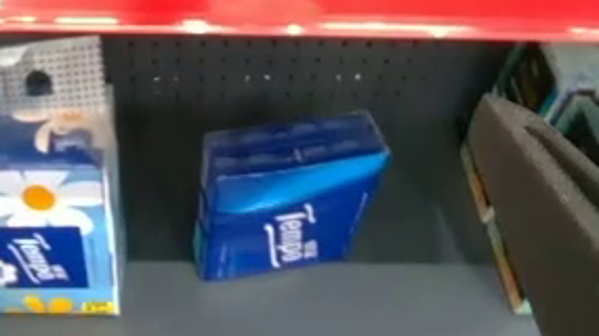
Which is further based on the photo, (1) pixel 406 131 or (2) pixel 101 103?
(1) pixel 406 131

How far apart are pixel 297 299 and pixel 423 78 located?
0.275m

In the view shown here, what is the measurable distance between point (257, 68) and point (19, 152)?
324 millimetres

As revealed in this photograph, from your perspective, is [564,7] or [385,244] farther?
[385,244]

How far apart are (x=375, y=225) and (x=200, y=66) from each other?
0.778ft

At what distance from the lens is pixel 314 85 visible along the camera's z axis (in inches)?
29.79

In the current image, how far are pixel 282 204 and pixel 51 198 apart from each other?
19.4 cm

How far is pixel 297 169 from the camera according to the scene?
1.831ft

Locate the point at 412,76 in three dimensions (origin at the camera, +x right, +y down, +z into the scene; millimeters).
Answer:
(115, -95, 766)

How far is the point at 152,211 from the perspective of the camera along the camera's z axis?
0.685 meters

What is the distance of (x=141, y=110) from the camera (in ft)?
2.432

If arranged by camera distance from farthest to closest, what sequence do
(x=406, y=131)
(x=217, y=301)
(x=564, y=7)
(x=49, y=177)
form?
(x=406, y=131) → (x=217, y=301) → (x=49, y=177) → (x=564, y=7)

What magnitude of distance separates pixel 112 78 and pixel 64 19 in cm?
43.2

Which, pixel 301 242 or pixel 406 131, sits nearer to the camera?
pixel 301 242

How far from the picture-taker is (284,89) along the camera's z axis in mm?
757

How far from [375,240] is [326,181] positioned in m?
0.152

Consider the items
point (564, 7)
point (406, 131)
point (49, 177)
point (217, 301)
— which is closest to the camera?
point (564, 7)

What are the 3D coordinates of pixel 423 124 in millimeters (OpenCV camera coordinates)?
(132, -47, 811)

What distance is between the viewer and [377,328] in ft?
2.145

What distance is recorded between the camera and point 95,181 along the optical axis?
0.470 metres

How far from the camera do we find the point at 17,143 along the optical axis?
18.21 inches

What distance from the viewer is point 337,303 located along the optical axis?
661 millimetres

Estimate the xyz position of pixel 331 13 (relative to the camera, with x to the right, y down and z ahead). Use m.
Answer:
(0.013, -0.067, 0.310)
